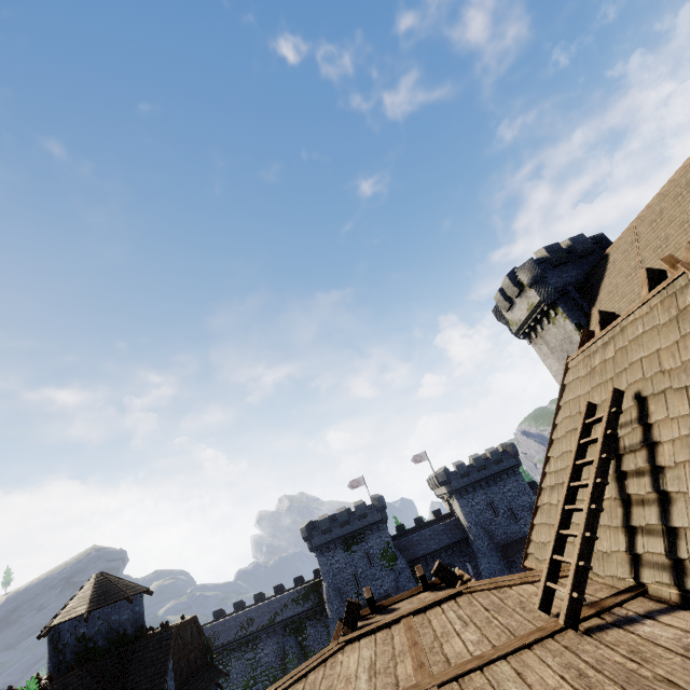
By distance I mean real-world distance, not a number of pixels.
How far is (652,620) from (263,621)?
5421 cm

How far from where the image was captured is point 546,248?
87.9 feet

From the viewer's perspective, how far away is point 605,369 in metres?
5.61

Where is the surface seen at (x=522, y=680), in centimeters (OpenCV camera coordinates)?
(173, 328, 337)

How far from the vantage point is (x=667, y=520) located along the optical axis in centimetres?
386

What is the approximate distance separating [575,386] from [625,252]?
827 inches

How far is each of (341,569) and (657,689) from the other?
48.9 meters

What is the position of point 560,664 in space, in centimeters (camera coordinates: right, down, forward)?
(209, 311, 335)

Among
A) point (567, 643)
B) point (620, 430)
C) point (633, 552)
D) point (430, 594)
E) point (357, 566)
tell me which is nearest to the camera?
point (567, 643)

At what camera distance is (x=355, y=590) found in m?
42.9

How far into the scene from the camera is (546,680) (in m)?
3.21

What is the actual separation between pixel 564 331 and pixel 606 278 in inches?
180

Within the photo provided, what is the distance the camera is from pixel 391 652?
205 inches

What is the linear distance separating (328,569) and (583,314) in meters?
41.2

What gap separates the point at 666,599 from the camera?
3.70 m

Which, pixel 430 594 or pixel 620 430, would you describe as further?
pixel 430 594

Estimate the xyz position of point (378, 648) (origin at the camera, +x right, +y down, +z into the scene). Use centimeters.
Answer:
(55, 488, 555)

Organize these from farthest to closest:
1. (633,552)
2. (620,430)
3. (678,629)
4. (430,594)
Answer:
(430,594) → (620,430) → (633,552) → (678,629)

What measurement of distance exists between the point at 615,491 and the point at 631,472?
398mm

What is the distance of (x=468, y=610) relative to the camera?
221 inches

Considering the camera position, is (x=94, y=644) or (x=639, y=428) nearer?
(x=639, y=428)

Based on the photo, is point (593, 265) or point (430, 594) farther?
point (593, 265)

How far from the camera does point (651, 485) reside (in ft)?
13.7
